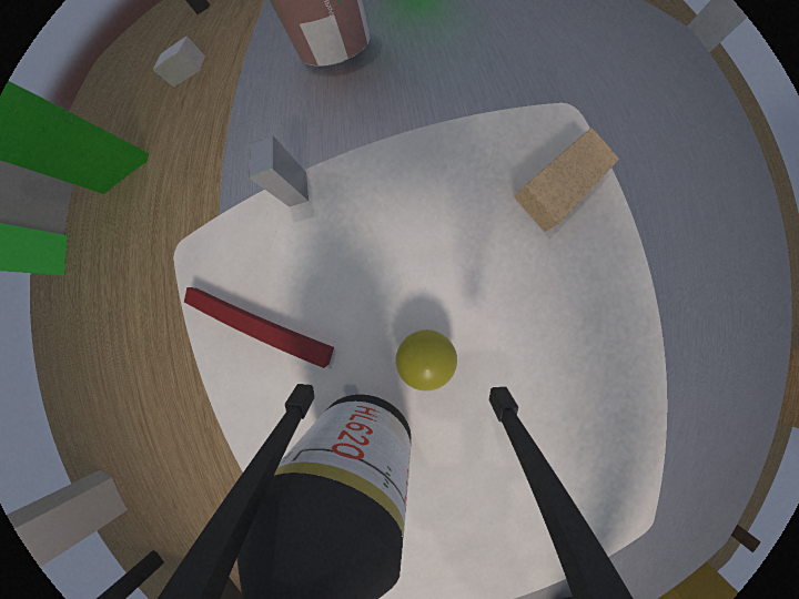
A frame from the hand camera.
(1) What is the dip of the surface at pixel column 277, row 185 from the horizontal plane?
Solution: 90 deg
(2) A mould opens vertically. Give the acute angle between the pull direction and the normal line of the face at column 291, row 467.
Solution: 90 deg
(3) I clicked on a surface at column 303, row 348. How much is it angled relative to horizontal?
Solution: 0 deg
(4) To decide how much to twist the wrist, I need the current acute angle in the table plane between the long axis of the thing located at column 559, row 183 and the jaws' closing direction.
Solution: 42 deg
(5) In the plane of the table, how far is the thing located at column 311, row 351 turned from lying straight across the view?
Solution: 18 deg
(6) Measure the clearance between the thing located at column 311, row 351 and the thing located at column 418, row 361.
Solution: 4.5cm
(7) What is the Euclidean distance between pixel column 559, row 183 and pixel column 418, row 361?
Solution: 14.9cm
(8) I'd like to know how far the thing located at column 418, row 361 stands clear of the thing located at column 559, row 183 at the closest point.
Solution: 10.4cm
